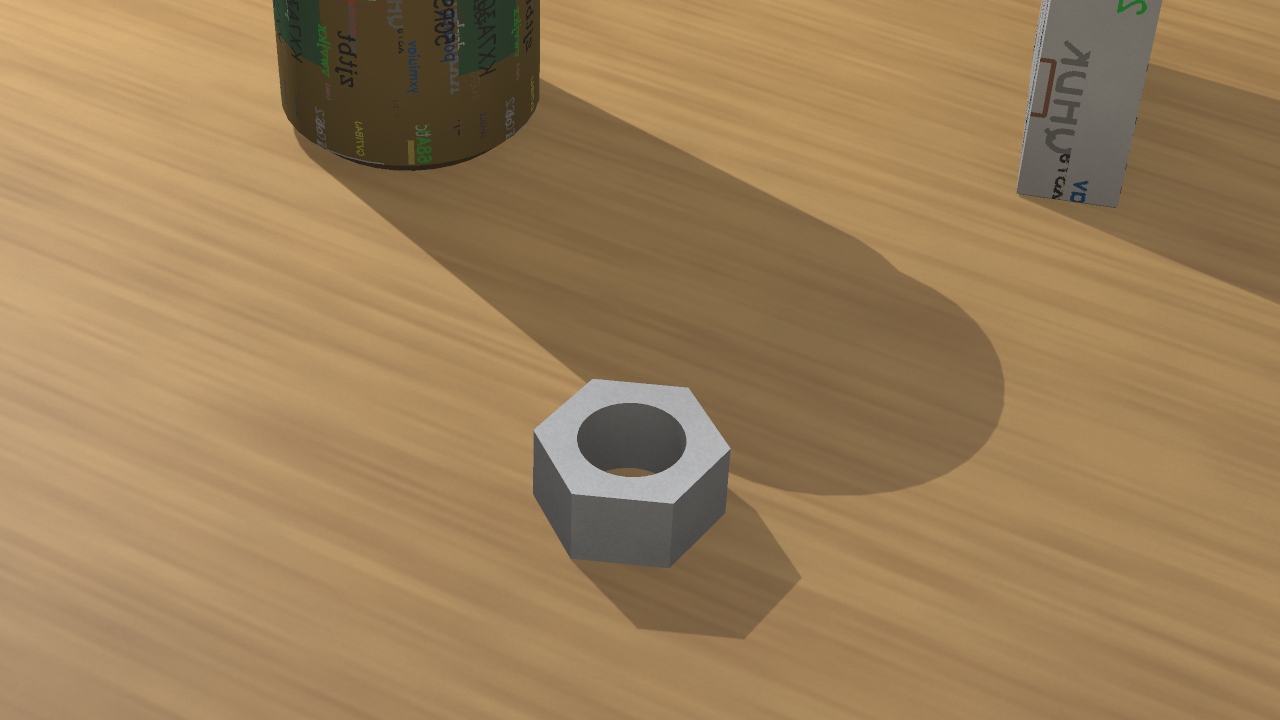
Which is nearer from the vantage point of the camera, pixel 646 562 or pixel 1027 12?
pixel 646 562

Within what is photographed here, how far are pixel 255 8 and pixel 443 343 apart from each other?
16.7 cm

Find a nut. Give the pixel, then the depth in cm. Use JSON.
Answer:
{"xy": [637, 441], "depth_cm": 51.0}

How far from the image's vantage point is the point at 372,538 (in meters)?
0.495

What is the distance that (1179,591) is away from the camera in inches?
19.33

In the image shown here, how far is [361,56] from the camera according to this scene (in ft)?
1.877

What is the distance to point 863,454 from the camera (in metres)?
0.522

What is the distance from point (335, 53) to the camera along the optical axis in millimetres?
575

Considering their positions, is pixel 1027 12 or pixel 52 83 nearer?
pixel 52 83

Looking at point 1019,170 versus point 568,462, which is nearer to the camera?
point 568,462

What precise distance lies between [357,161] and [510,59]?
0.051 m

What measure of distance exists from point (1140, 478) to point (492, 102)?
199 mm

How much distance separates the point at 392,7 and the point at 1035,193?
0.594 ft

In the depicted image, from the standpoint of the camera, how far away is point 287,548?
492mm

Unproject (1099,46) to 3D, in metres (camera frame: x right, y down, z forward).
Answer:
(0.119, -0.081, 0.568)

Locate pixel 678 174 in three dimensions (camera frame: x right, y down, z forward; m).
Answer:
(0.011, -0.051, 0.605)

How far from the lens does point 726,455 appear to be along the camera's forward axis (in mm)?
491

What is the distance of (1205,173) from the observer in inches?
24.16
